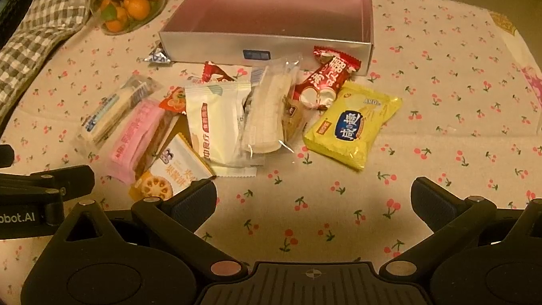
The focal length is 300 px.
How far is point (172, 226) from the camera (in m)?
0.072
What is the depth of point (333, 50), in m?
0.305
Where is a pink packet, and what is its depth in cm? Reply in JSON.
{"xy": [131, 139], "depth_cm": 24.1}
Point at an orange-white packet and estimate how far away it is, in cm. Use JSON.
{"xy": [170, 177], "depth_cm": 22.2}
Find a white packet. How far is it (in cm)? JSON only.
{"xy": [216, 127], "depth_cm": 25.2}
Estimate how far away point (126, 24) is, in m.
0.395
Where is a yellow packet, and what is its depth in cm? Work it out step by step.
Location: (352, 125)
Edge pixels: (328, 108), (376, 136)
Apparent size = √((376 - 328)² + (136 - 108)²) = 56 px
Physical size ≈ 5.0 cm
Distance from the camera = focal length · physical size / apparent size = 300 · 5.0 / 56 = 26.8 cm
